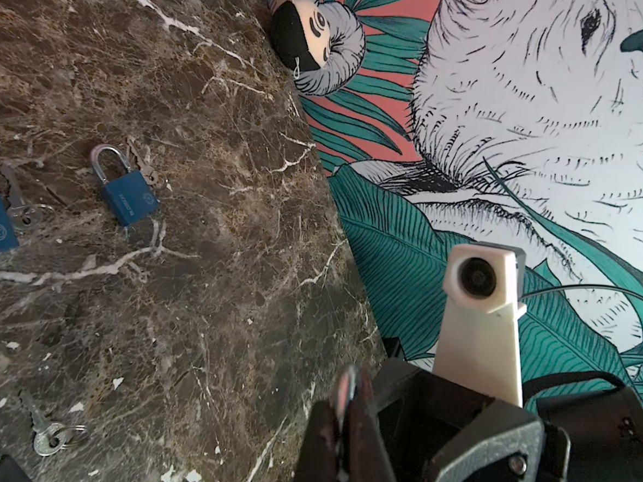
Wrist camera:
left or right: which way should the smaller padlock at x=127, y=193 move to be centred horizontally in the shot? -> Right
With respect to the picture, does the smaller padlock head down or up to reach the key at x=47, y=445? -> Down
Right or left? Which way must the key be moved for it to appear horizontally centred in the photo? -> Right
